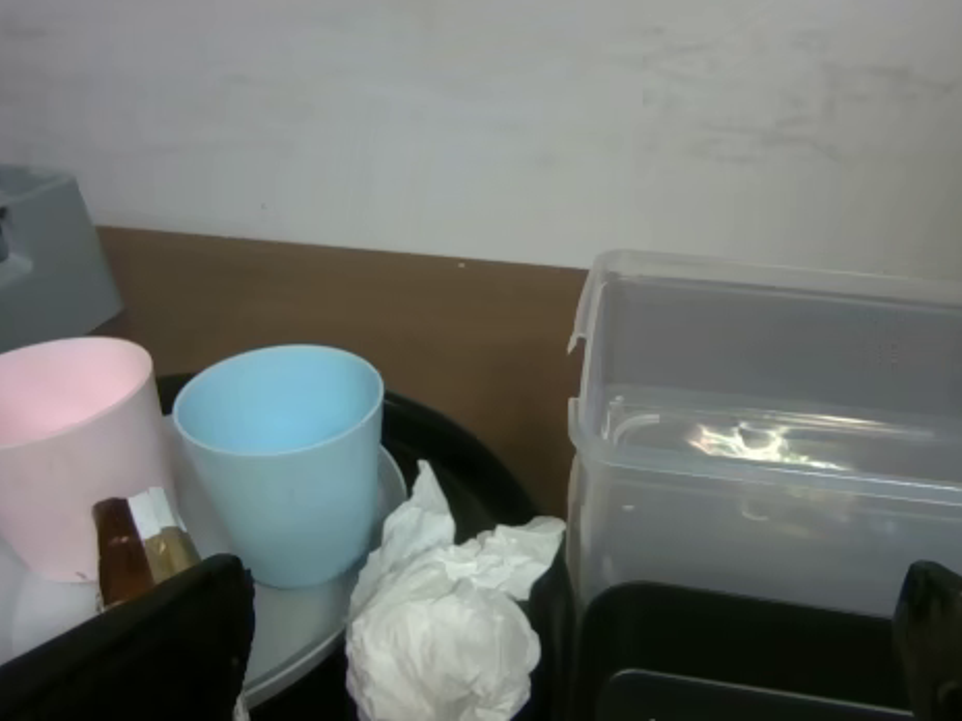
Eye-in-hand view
Question: A point one quarter of the way from the blue cup at (278, 413) toward the tissue lies on which side of the blue cup at (278, 413), left or right?
Answer: right

Question: Were this image turned on its side clockwise, would the blue cup at (278, 413) be shown below or above the pink cup at (30, 442)?
Answer: below

Question: To switch this shot from landscape to portrait, suppose you rotate it a quarter turn to the right, clockwise. Would the tissue then sit below or above the pink cup at (30, 442)?
Answer: below

Question: Tearing strips off a print of this image starting at its bottom, which of the blue cup at (278, 413) or the tissue is torn away first?
Answer: the tissue

